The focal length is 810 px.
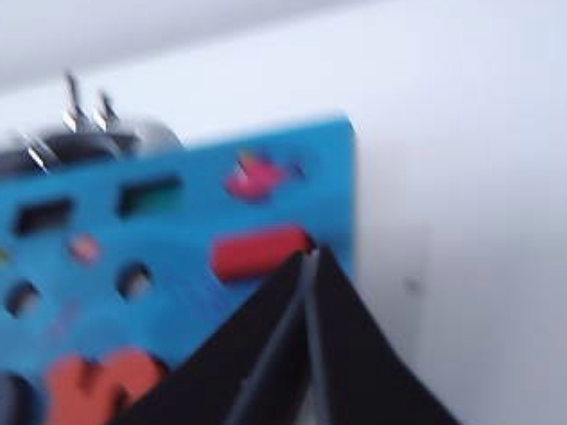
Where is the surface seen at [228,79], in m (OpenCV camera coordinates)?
(-0.037, -0.088, 0.540)

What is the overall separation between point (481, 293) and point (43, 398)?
0.157m

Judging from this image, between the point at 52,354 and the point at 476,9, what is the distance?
32.9 cm

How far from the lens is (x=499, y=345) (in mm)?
288

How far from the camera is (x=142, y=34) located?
630mm

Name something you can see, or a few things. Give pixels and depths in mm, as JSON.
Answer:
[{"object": "puzzle board", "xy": [314, 169], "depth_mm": 283}]

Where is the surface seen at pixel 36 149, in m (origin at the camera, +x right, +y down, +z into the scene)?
(-0.108, -0.028, 0.372)

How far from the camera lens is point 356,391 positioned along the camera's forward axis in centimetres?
7.9

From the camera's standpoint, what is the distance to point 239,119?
1.612 feet

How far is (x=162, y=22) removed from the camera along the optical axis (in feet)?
2.033

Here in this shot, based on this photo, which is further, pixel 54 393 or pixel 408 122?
pixel 408 122

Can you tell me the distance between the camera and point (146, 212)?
1.011ft

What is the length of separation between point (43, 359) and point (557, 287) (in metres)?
0.181

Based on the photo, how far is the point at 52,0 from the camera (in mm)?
621

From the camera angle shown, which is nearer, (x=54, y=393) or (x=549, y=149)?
(x=54, y=393)

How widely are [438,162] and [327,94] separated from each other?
0.374 ft

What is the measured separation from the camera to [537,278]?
30.4 centimetres

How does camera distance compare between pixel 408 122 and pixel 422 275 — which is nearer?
pixel 422 275
